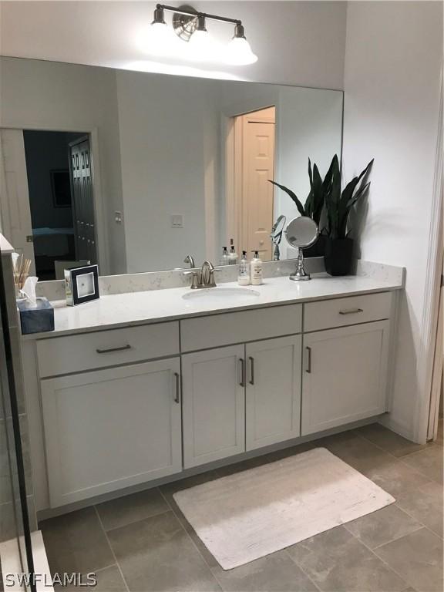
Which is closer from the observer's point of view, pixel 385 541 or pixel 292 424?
pixel 385 541

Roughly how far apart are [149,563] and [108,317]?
94 cm

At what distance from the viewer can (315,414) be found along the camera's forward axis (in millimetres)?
2488

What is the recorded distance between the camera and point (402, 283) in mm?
2562

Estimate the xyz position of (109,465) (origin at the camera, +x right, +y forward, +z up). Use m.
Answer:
(-0.46, 2.02, -0.70)

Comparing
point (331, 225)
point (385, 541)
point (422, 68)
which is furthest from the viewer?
point (331, 225)

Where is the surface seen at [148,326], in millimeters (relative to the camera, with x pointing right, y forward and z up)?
(-300, 1991, -124)

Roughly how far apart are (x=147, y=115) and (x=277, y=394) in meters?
1.49

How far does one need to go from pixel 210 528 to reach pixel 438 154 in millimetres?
1935

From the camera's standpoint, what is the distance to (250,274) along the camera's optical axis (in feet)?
8.73

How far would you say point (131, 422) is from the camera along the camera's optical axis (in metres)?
2.03

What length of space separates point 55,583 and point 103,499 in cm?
44

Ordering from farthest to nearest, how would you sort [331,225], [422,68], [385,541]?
1. [331,225]
2. [422,68]
3. [385,541]

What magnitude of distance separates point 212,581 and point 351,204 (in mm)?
1985

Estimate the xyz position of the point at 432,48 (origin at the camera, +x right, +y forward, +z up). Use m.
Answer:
(0.98, 2.28, 1.15)

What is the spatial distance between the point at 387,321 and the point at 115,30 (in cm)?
194

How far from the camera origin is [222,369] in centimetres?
219

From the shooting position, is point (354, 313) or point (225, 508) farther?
point (354, 313)

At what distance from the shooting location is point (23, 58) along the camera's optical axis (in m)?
2.04

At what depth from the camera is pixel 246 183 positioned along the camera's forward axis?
2699 mm

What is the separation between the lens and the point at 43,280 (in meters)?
2.24

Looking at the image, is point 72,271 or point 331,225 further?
point 331,225

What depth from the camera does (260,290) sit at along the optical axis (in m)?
2.53
